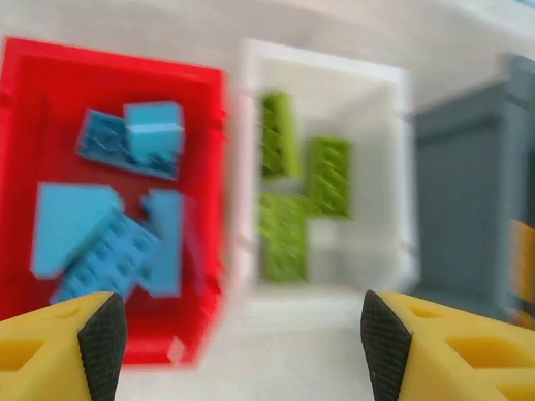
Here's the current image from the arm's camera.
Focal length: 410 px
[request] how should the end effector move to reach the red bin seen at (113, 56), relative to itself
(Unit: m)
[reply] left 0.071; up 0.026; forward 0.157
[request] The gripper should point straight at the white bin seen at (324, 61). How far must it move in each in-plane direction (m)?
[reply] right 0.055; up 0.014
[request] find the forward offset of the white bin seen at (324, 61) from the fingertips along the approach axis
(Unit: m)
[reply] 0.199
